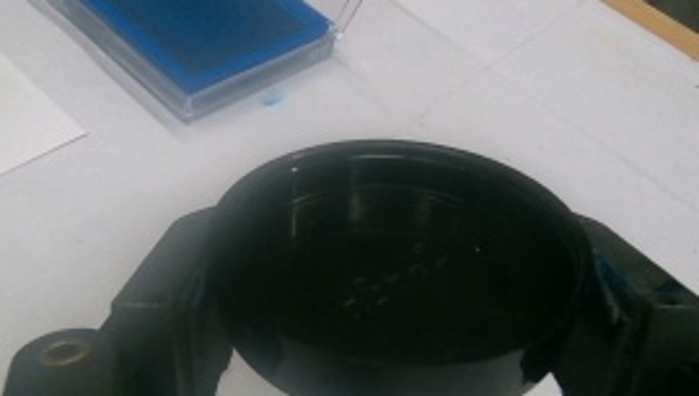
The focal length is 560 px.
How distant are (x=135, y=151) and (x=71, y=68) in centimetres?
5.1

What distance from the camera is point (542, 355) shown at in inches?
3.35

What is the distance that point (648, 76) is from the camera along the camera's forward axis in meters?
0.34

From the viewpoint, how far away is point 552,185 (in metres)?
0.25

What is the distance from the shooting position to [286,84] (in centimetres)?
25.1

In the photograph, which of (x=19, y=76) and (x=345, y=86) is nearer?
(x=19, y=76)

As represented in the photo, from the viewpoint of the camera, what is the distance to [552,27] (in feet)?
1.16

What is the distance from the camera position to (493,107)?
0.28 m

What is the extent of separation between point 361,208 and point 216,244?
0.05m

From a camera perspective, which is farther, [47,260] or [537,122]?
[537,122]

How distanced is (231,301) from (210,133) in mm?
145

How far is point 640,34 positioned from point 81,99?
341mm

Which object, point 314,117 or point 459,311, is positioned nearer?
point 459,311

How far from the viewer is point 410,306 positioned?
10.2 centimetres

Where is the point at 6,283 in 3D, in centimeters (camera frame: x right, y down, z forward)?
(-10.0, 2.5, 15.9)

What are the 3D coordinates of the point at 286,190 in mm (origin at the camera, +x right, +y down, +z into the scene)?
(-14, -2, 123)

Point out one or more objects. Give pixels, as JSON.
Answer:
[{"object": "round black lid", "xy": [397, 278]}]

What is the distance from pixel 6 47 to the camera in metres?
0.22
